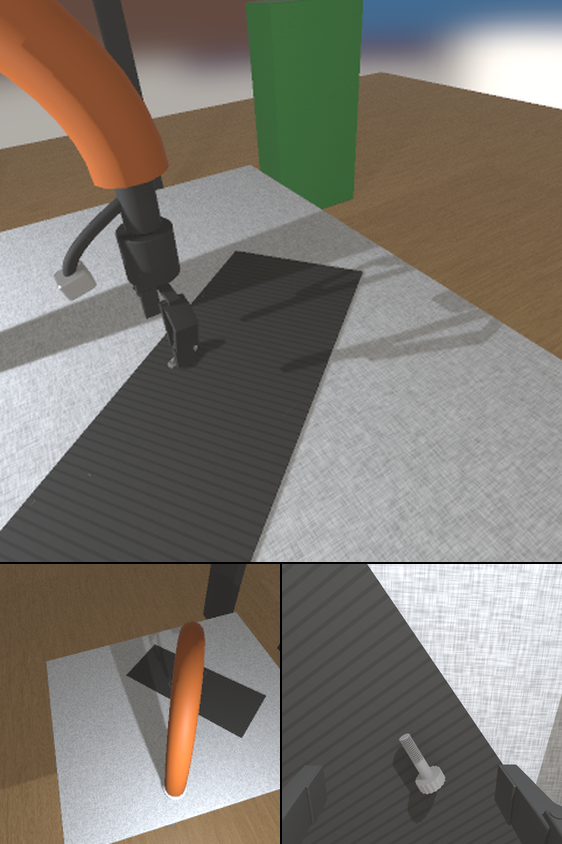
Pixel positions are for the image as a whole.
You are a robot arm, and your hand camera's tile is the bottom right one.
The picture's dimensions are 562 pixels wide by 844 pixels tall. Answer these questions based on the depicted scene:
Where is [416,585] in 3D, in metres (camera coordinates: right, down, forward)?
(-0.004, -0.088, 0.166)

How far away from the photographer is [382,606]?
0.539ft

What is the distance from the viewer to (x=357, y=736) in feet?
0.612

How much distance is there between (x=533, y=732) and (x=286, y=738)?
212 millimetres

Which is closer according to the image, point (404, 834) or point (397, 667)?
point (397, 667)

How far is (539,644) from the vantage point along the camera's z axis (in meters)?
0.184

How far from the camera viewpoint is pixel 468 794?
20.8cm

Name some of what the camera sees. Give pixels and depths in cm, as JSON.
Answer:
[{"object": "bolt", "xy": [427, 775], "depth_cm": 18.2}]

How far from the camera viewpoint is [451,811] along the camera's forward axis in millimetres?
211

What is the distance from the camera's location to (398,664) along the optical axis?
0.575 ft

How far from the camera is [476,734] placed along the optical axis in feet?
0.638

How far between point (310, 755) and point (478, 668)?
0.523 feet

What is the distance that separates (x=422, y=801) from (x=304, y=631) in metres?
0.175

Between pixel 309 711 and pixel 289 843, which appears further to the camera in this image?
pixel 309 711

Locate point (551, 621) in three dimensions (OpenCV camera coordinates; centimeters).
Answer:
(10.0, -6.5, 18.0)

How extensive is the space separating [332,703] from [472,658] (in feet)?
0.392

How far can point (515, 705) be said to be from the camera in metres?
0.194

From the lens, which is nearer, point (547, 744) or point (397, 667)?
point (397, 667)
